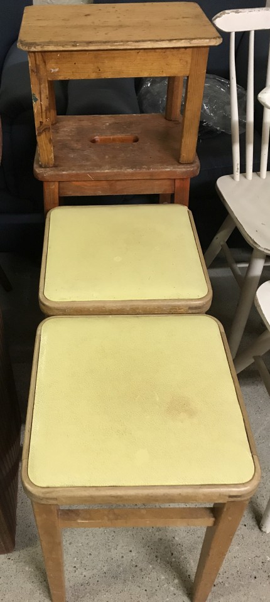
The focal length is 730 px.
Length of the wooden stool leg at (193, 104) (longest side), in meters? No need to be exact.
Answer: 0.2 m.
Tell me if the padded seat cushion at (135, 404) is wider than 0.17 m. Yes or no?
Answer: Yes.
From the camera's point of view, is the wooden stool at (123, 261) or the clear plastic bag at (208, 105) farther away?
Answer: The clear plastic bag.
